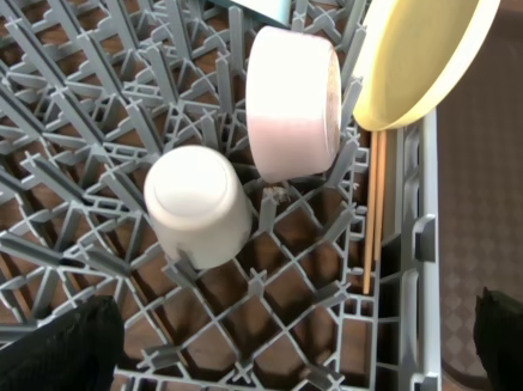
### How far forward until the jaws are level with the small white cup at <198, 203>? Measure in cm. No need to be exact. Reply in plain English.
Roughly 13 cm ahead of the tips.

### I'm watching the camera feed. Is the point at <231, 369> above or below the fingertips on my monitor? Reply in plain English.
In the picture, the point at <231, 369> is below the fingertips.

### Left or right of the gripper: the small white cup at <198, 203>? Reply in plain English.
That's left.

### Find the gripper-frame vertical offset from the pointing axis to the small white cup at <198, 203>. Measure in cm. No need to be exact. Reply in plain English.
You'd move 4 cm down.

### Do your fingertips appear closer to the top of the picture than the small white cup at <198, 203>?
No.

